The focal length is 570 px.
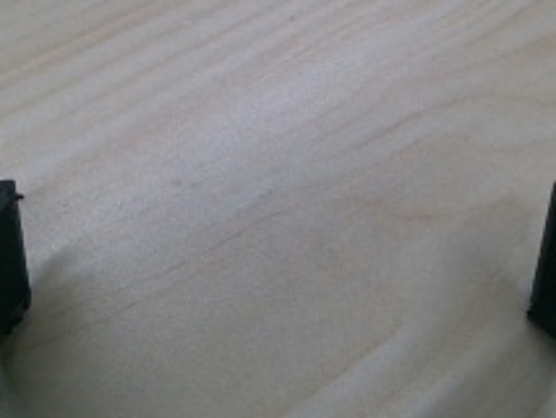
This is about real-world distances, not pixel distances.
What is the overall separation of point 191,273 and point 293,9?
0.067 meters

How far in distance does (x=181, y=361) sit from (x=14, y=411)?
2.8 centimetres

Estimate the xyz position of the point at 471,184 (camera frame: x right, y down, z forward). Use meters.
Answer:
(0.038, -0.005, 0.114)

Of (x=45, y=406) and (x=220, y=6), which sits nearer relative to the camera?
(x=45, y=406)

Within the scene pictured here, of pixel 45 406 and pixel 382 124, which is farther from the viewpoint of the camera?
pixel 382 124

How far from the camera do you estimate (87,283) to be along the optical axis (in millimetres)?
100

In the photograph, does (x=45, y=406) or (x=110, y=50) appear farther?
(x=110, y=50)

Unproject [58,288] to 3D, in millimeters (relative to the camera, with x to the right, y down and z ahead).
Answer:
(-39, 14, 99)

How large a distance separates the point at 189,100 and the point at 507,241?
6.8cm

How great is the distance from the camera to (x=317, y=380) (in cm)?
9.7

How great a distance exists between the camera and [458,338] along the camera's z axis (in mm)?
102

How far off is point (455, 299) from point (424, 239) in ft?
0.040

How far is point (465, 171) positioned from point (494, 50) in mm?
33

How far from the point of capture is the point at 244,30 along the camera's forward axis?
126 mm

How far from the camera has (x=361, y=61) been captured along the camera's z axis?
12.5 cm

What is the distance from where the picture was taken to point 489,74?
0.126 metres

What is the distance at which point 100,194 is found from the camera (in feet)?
0.352

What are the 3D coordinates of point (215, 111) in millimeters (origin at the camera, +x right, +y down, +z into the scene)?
(-13, -20, 117)

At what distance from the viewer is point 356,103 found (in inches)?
4.74

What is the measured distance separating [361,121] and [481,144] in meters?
0.025

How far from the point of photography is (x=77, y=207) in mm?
106
